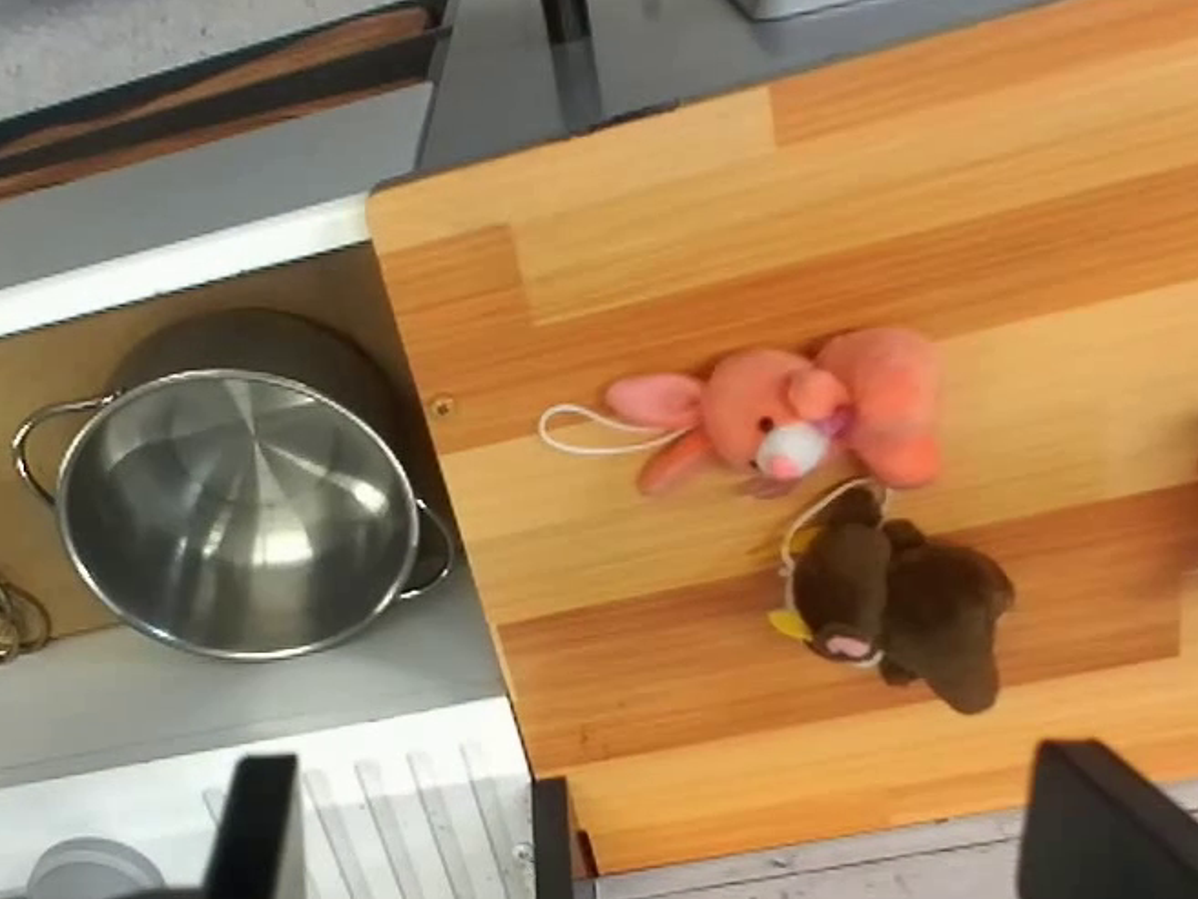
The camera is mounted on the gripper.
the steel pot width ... 12 centimeters
